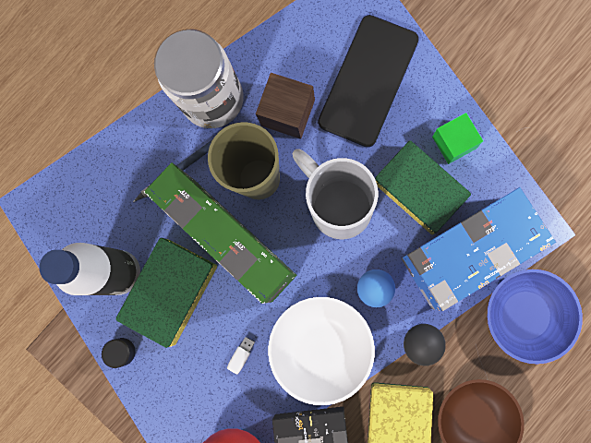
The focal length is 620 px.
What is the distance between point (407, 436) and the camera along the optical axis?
615mm

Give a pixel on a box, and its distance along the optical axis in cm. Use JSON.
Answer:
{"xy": [220, 233], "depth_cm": 59.1}

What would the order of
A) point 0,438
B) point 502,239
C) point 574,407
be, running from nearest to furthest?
point 502,239 → point 574,407 → point 0,438

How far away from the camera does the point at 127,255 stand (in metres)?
0.667

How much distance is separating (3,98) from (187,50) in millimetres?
1320

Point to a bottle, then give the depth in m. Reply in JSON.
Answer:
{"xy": [90, 269], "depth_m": 0.566}

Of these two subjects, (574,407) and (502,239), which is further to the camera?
(574,407)

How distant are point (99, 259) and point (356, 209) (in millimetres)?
270

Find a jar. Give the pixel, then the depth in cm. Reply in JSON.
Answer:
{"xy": [199, 77], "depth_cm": 58.5}

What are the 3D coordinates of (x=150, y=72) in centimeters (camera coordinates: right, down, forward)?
(-39.2, -40.2, 167.9)

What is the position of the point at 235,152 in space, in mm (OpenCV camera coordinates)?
(-62, -71, 636)

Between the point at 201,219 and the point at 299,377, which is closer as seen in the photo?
the point at 201,219

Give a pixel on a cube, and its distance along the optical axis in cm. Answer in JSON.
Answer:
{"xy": [457, 138], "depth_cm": 64.0}

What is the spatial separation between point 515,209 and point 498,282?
0.101 m

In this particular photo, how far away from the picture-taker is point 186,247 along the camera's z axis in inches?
26.93

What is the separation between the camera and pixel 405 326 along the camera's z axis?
65.6 centimetres

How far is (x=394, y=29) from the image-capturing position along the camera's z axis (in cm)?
68.6

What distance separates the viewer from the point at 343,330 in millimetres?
656

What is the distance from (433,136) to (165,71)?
0.289 meters

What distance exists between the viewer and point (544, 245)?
1.913ft

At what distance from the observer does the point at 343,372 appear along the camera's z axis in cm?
64.9
